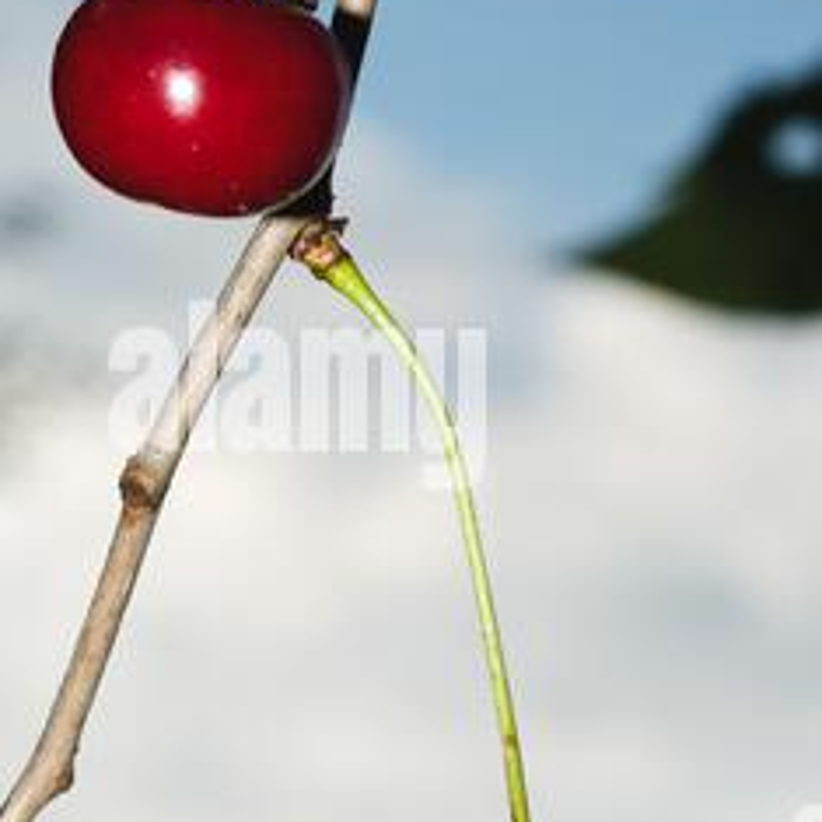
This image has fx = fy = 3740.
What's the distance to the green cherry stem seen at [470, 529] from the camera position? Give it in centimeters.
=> Somewhere near 27.0 cm.
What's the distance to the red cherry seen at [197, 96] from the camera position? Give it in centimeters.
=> Somewhere near 26.2 cm.
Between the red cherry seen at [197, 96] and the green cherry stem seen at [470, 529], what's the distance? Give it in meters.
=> roughly 0.037 m
